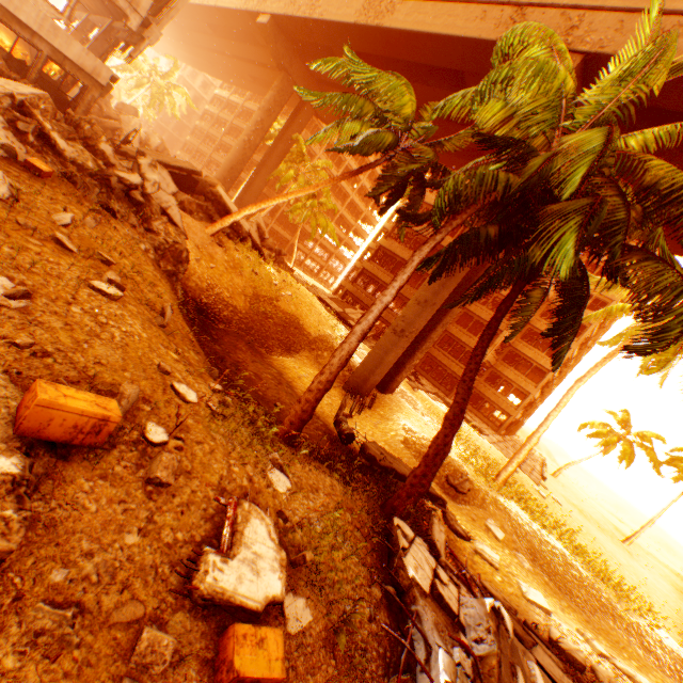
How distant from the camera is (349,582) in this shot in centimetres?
455

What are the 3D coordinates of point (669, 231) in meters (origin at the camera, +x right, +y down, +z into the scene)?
(17.90, -6.02, 18.62)

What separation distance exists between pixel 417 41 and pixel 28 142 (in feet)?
64.0

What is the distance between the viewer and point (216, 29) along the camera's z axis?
3778cm

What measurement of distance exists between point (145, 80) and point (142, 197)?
39.7m

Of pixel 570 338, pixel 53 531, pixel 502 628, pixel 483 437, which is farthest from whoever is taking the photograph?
pixel 483 437

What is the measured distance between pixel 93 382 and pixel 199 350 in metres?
4.13

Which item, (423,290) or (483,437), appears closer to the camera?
(423,290)

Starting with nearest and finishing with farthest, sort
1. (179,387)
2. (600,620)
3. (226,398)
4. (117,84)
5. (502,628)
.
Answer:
(502,628), (179,387), (226,398), (600,620), (117,84)

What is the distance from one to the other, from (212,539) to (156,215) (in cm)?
1229

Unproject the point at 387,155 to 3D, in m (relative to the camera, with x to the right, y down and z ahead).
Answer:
(1.80, -7.24, 13.27)

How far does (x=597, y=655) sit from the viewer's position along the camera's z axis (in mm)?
10016

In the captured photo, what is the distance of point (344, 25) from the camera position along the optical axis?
21.5m

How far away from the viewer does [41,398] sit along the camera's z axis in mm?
2934

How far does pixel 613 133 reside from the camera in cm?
719

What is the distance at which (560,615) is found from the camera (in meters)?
11.5

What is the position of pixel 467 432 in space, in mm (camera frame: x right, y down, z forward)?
(9345, 6742, 25234)

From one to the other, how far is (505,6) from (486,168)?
10.8m

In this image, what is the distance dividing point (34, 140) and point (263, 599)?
11.0 metres

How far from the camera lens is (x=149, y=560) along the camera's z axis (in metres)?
3.05

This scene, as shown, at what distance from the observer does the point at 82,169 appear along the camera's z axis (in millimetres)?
9508

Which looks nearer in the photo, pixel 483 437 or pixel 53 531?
pixel 53 531

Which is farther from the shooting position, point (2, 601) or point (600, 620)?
point (600, 620)
